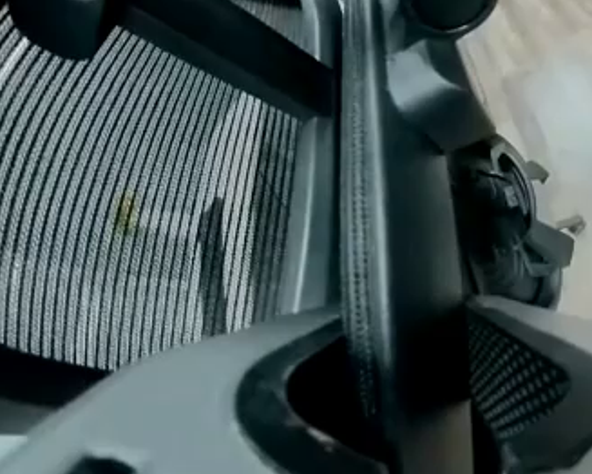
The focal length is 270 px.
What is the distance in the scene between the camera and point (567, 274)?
2.011ft

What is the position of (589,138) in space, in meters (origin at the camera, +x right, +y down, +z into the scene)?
(0.947, -0.284, 0.510)

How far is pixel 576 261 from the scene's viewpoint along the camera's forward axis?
58.5 cm

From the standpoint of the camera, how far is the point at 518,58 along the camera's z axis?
0.70 metres

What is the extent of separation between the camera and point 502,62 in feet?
2.52

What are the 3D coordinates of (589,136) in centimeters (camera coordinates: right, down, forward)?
(94.9, -29.1, 51.0)

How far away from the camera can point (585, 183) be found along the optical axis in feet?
1.78

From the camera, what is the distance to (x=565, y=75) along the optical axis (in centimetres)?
54.3

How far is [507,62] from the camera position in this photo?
74.5 centimetres

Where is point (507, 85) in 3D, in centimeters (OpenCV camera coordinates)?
(83.1, -60.5, 76.1)

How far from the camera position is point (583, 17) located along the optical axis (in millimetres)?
419

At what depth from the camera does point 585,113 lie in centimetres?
50.6
